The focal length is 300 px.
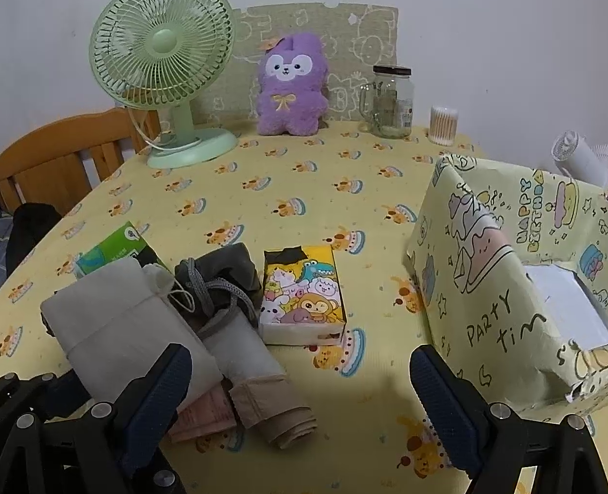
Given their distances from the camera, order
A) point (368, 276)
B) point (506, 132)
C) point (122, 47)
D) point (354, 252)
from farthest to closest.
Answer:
1. point (506, 132)
2. point (122, 47)
3. point (354, 252)
4. point (368, 276)

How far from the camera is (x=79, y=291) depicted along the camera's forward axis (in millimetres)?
123

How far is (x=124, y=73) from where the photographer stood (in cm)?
30.9

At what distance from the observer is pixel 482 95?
1.788ft

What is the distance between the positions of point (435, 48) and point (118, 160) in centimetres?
82.2

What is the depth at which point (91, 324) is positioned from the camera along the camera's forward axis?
11.7cm

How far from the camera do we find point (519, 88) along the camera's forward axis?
0.510m

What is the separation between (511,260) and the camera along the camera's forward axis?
0.309 feet

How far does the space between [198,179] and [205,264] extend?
0.869ft

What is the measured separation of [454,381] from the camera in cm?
8.2

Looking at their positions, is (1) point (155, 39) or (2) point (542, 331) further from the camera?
(1) point (155, 39)

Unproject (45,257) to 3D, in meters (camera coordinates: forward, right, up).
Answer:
(0.275, -0.327, -0.006)

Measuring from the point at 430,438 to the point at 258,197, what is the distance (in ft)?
0.969

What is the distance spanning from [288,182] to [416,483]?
0.342m

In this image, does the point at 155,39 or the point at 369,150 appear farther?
the point at 369,150

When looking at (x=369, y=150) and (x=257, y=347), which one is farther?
(x=369, y=150)

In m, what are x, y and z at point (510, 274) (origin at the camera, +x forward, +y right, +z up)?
(0.092, 0.077, -0.009)

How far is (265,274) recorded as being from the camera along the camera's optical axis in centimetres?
20.3

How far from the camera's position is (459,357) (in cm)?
12.7

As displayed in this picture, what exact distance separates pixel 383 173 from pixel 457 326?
0.296 m

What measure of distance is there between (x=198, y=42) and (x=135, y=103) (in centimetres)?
12.6

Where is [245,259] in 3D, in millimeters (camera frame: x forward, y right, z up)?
(182, -36, -8)

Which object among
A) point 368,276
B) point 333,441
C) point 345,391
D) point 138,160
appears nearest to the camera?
point 333,441
